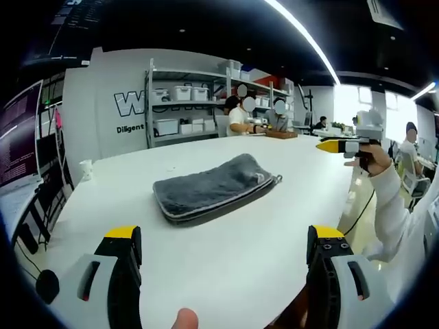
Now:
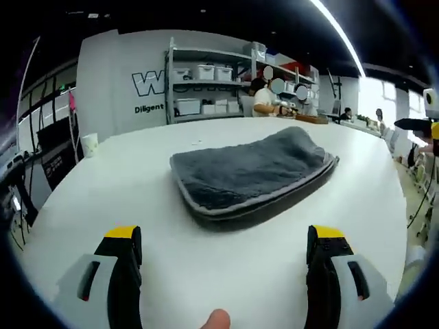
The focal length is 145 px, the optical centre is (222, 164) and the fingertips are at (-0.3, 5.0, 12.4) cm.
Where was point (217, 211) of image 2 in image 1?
[178, 215]
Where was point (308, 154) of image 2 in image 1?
[246, 178]
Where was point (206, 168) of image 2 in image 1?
[176, 190]
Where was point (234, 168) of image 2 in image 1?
[193, 190]
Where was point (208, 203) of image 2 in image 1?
[174, 211]
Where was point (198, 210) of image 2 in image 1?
[169, 215]
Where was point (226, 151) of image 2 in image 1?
[190, 177]
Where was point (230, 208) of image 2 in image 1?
[185, 214]
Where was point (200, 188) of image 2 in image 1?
[170, 204]
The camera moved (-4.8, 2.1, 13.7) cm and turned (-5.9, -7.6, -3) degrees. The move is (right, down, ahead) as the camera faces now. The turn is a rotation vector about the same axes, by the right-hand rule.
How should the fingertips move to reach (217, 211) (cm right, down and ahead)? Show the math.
In image 1: (178, 215)
Lens distortion: too large to triangulate
Depth by eye ≈ 13.9 cm
Right of the camera ≈ -0.5 cm
Down from the camera ≈ 4.7 cm
Offset = (right, down, depth) - fingertips = (-0.5, 4.7, 13.9) - (-0.3, 5.0, 12.4) = (-0.2, -0.3, 1.5) cm
Is that point where the fingertips would close? maybe
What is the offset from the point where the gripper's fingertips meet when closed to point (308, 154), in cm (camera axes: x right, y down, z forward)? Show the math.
In image 1: (246, 178)
Lens distortion: too large to triangulate
Depth by eye ≈ 23.3 cm
Right of the camera ≈ 15.8 cm
Down from the camera ≈ -1.8 cm
Offset = (right, down, depth) - fingertips = (15.8, -1.8, 23.3) - (-0.3, 5.0, 12.4) = (16.1, -6.8, 10.9) cm
Is that point where the fingertips would close? no
